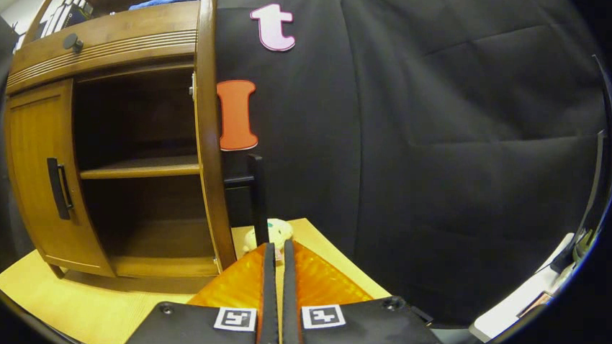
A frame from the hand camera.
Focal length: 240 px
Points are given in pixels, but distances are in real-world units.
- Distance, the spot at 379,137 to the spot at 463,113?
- Roughly 0.422 m
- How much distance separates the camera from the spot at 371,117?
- Roughly 1.001 m
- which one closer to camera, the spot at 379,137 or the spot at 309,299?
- The spot at 309,299
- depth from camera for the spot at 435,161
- Roughly 0.724 m
